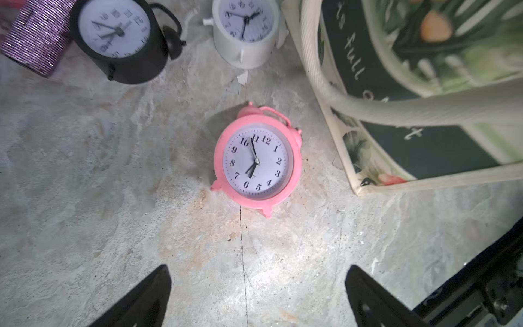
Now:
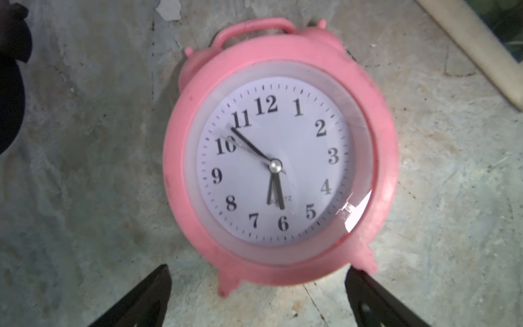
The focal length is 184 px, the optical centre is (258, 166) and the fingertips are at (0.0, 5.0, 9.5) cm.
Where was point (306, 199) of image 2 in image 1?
[259, 181]
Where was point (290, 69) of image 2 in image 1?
[280, 135]
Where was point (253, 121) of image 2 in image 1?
[259, 141]
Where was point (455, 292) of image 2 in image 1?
[307, 264]
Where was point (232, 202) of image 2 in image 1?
[233, 162]
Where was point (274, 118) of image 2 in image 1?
[266, 146]
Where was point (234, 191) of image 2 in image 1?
[236, 159]
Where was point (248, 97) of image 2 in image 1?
[261, 133]
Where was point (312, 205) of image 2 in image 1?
[260, 185]
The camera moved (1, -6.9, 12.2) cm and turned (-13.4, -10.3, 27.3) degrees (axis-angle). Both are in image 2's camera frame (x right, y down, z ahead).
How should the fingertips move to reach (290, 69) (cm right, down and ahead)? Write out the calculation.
Same point in image 1: (280, 135)
Lens distortion: small, but non-square pixels can throw off triangulation
Depth ≈ 8.3 cm
Right of the camera ≈ 1.5 cm
Down from the camera ≈ -4.2 cm
From the fingertips = (right, down, depth) - fingertips = (1.5, -4.2, 8.3) - (0.0, 5.0, 9.5) = (1.5, -9.2, -1.2) cm
Would the fingertips close on that exact spot? no
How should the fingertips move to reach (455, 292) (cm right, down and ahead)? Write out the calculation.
Same point in image 1: (307, 264)
Lens distortion: small
Without the rotation = (307, 264) rotated by (13.4, 10.3, -27.3) degrees = (369, 181)
Disparity in y = 181 - 292 = -111 px
Pixels from centre = 181 - 166 = 15 px
Depth = (focal length × move down - pixels from centre × move ahead) / disparity = (184 × (-6.9) - 15 × 12.2) / (-111) = (-1269.6 - 183) / (-111) = -1452.6 / (-111) = 13.1 cm
Right of the camera ≈ 14.2 cm
Down from the camera ≈ 8.4 cm
From the fingertips = (right, down, depth) - fingertips = (14.2, 8.4, 13.1) - (0.0, 5.0, 9.5) = (14.2, 3.4, 3.6) cm
Would the fingertips close on that exact spot? no
